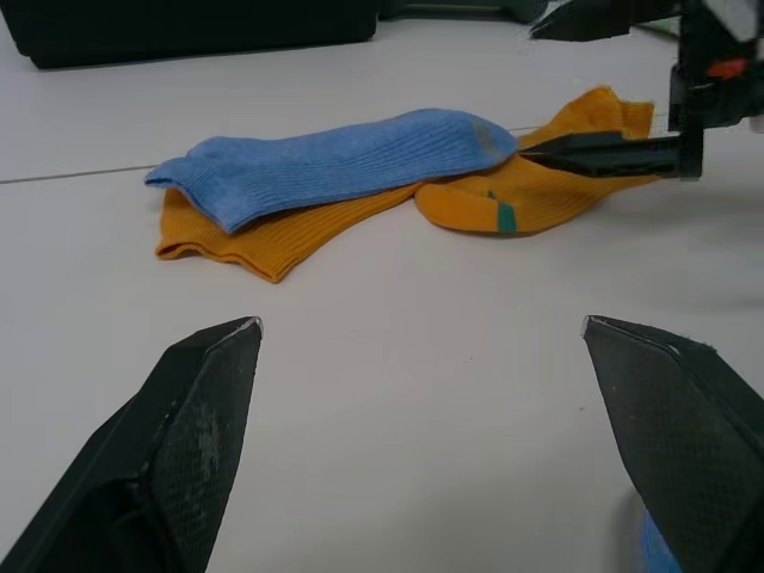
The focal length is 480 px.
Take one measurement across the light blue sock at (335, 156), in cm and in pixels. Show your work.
Actual size ≈ 18.3 cm
Edge pixels: (186, 194), (481, 119)
Size in pixels = sqrt((481 - 186)^2 + (194 - 119)^2) = 304 px
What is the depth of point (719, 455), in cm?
6.1
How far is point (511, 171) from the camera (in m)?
0.29
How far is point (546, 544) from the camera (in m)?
0.14
